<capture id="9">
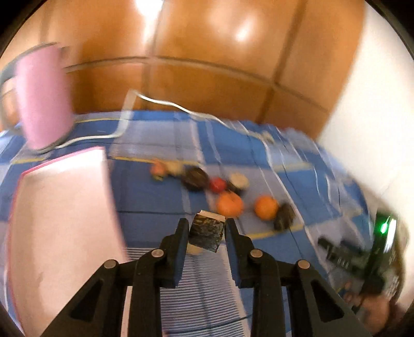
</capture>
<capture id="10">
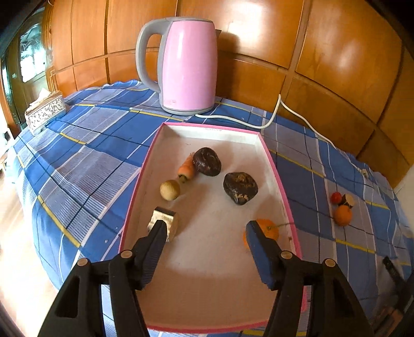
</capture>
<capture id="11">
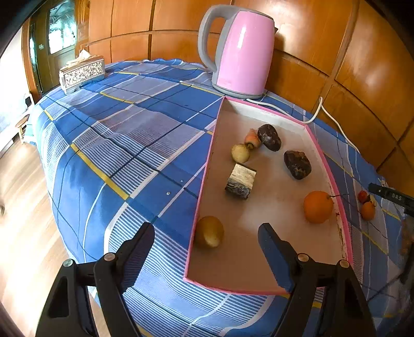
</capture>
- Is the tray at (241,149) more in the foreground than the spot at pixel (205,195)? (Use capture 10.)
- No.
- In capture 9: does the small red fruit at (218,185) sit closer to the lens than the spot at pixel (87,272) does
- No.
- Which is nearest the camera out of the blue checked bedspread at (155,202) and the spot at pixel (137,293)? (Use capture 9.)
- The spot at pixel (137,293).
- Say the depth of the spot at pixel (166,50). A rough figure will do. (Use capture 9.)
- About 29 cm.
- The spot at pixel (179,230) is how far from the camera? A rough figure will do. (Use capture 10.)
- About 17 cm.
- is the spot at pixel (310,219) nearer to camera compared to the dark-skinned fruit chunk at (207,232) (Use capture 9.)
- No.
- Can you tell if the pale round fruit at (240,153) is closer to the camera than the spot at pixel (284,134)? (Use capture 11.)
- Yes.
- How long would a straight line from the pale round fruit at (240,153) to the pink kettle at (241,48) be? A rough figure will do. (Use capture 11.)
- About 26 cm.
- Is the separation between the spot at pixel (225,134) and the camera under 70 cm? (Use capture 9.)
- Yes.
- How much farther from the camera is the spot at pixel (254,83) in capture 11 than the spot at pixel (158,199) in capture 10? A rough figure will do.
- 12 cm.
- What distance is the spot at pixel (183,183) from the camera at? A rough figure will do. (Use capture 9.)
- About 24 cm.
